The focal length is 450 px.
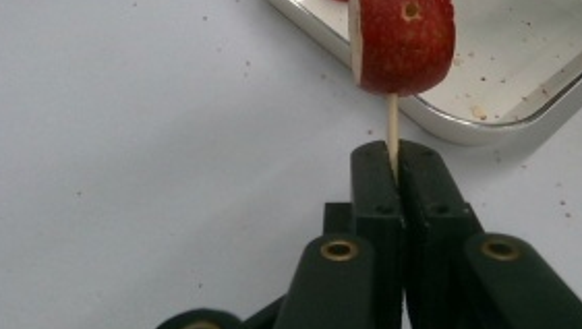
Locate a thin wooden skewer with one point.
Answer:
(392, 118)

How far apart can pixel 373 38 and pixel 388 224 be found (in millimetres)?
34

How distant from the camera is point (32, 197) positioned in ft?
0.49

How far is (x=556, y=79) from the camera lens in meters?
0.18

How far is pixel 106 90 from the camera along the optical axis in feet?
0.58

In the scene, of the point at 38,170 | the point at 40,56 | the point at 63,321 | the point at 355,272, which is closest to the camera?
the point at 355,272

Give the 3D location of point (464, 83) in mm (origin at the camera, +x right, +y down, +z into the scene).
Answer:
(70, -33, 174)

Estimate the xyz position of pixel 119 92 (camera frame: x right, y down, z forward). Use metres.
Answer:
(-0.064, -0.027, 0.176)

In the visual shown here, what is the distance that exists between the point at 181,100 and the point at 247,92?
0.080 ft

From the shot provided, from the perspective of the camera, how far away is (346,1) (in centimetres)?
20.2

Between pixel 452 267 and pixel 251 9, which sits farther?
pixel 251 9

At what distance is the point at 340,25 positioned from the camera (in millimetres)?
194

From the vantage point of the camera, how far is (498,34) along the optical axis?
19.2 cm

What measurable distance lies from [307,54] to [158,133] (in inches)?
2.66

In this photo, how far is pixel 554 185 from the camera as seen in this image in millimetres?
149

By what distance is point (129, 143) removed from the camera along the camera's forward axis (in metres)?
0.16

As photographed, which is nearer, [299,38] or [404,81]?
[404,81]

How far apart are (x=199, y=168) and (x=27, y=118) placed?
6.5cm
